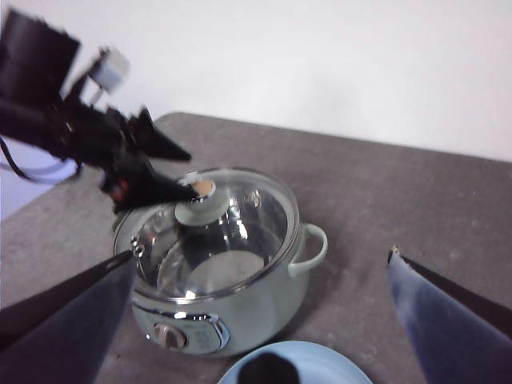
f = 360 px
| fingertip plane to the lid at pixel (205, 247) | 0.38 m |
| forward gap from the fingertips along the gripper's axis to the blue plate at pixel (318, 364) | 0.21 m |
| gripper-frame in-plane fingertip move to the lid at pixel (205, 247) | left by 0.09 m; down by 0.22 m |
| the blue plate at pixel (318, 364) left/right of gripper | right |
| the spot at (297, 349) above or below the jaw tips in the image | below |
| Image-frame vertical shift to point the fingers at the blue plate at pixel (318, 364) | down |
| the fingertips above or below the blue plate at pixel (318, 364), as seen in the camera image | above |
